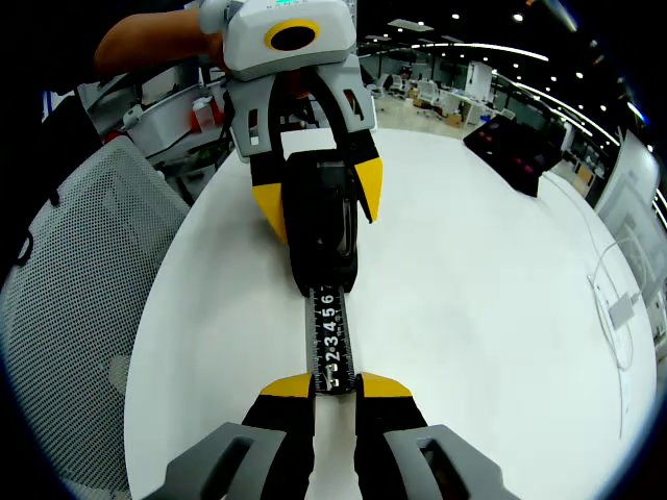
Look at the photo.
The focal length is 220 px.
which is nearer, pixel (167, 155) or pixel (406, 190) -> Pixel (406, 190)
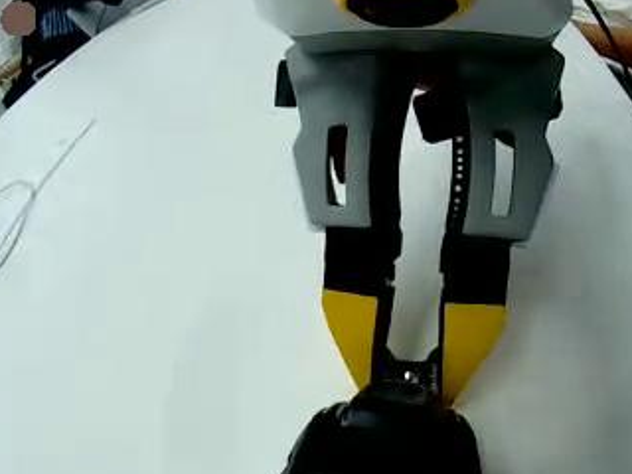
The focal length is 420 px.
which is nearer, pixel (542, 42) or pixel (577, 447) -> Pixel (542, 42)
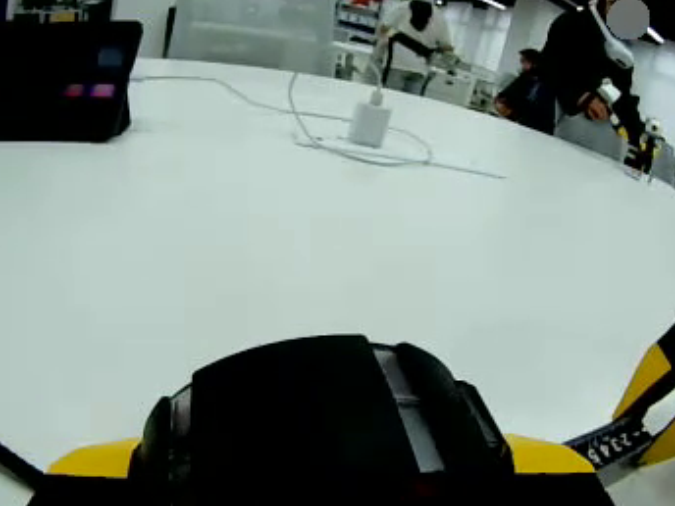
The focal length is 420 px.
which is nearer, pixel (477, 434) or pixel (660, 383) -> Pixel (477, 434)
